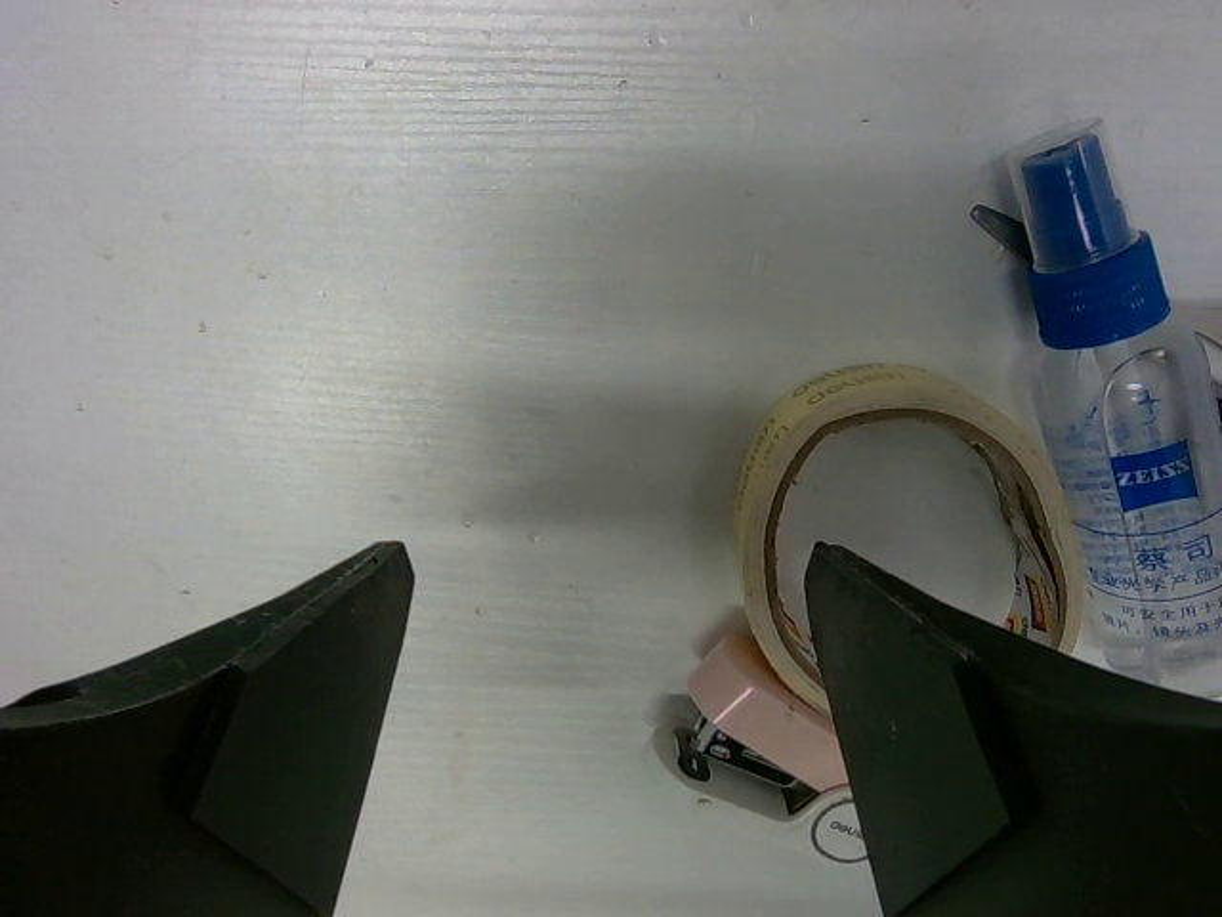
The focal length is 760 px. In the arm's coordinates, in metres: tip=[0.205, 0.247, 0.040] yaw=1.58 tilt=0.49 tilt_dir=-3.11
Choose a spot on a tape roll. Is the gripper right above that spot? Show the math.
Tape roll: at (833, 402)
Where the gripper would land: (609, 483)
Offset right in the image ≈ 0.048 m
Offset up in the image ≈ 0.026 m
Image right, in the arm's axes = (cos(yaw), sin(yaw)) = (cos(1.58), sin(1.58)) = (-0.009, 1.000)
Image up, in the arm's axes = (-sin(yaw), cos(yaw)) = (-1.000, -0.009)
Move = offset right · image right + offset up · image up = 0.048 · (-0.009, 1.000) + 0.026 · (-1.000, -0.009) = (-0.026, 0.048) m
Target = tip + move = (0.205, 0.247) + (-0.026, 0.048) = (0.179, 0.295) m
Length of the move = √((-0.026)² + 0.048²) = 0.055 m
Lined up (within 0.02 m)? 0.055 ≥ 0.02, so no
